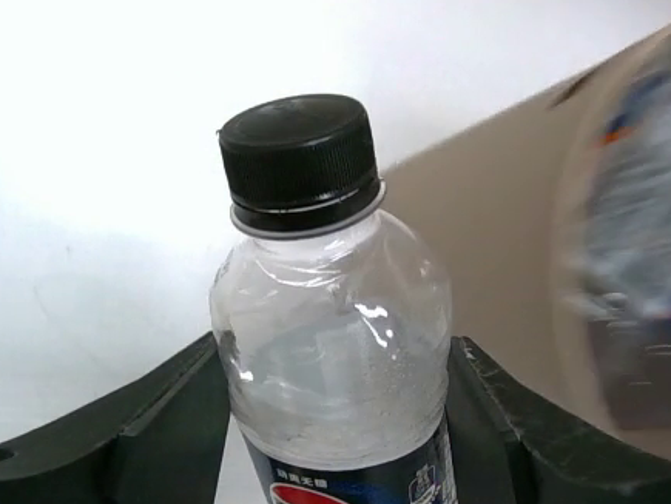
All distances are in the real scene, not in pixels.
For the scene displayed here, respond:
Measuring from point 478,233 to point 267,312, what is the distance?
5.33 inches

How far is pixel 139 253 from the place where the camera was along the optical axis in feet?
1.219

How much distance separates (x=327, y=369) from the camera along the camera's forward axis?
12.2 centimetres

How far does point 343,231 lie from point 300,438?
0.045 m

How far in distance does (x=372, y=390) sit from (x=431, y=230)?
0.171 metres

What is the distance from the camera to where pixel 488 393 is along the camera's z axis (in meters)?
0.100

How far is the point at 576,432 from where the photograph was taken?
83mm

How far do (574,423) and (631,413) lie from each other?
0.714 feet

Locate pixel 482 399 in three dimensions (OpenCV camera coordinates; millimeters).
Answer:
(24, 25, 99)

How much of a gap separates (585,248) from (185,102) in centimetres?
26.5

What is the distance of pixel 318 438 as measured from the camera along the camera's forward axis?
0.414ft

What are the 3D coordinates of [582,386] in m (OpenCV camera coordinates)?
(0.076, 0.041, 0.181)

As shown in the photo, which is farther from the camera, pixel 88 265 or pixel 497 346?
pixel 88 265

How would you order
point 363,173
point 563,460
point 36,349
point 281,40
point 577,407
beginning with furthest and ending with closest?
point 281,40 → point 36,349 → point 577,407 → point 363,173 → point 563,460

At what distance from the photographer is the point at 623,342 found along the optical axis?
0.239 metres

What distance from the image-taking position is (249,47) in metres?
0.401

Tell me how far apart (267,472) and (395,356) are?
44mm

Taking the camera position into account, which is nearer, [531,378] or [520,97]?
[531,378]

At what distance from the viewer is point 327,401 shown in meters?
0.123

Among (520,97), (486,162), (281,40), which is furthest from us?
(520,97)

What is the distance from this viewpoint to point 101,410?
0.315 feet

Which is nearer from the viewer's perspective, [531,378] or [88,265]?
[531,378]

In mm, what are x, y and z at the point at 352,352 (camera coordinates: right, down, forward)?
(4, 20, 122)
